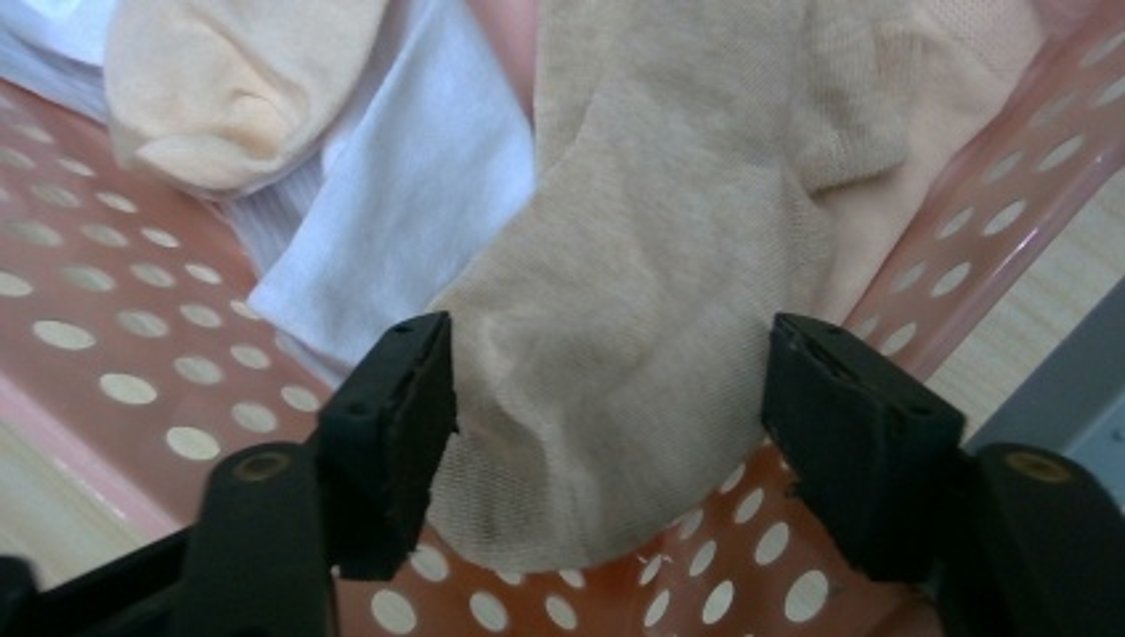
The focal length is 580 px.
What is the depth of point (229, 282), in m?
0.15
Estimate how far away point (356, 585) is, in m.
0.09
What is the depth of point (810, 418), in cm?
8.1
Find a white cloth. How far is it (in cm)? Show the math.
Position in the image: (431, 165)
Endpoints: (326, 379), (488, 41)
Size in the image = √((488 − 326)² + (379 − 41)²) = 375 px
True size ≈ 9.1 cm
Depth = focal length × true size / size in the image = 580 × 9.1 / 375 = 14.1 cm
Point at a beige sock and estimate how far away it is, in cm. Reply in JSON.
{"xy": [232, 72], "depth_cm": 13.9}
